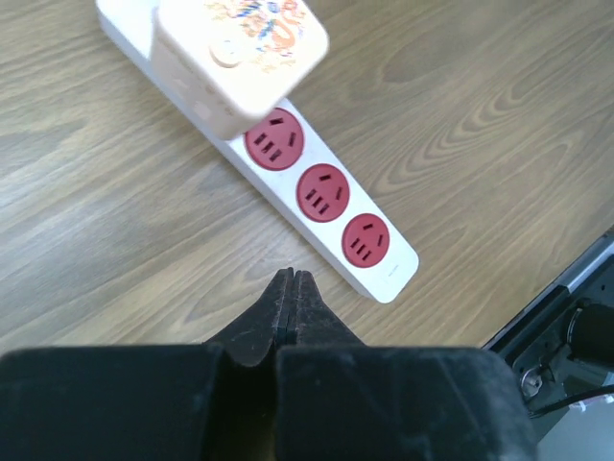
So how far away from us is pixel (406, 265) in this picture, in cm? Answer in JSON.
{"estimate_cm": 26.8}
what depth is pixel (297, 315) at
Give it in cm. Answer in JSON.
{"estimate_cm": 9.6}
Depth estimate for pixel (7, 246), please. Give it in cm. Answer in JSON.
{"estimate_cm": 19.7}
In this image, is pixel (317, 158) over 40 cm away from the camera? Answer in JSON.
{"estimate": false}
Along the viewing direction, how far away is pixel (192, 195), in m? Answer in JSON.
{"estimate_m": 0.233}
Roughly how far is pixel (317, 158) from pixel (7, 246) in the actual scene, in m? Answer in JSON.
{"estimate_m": 0.177}
